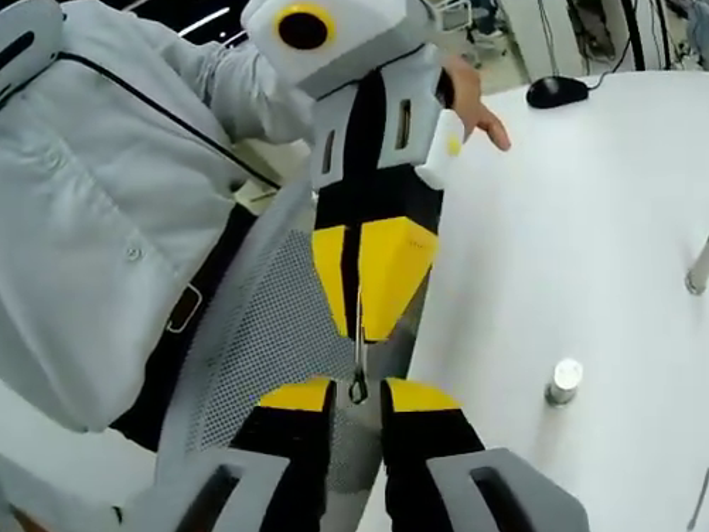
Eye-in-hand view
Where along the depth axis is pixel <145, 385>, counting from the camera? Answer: Approx. 182 mm.
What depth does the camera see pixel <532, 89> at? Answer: Approx. 343 mm.
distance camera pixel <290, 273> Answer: Approx. 278 mm.
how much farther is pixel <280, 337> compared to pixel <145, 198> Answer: Approx. 87 mm.
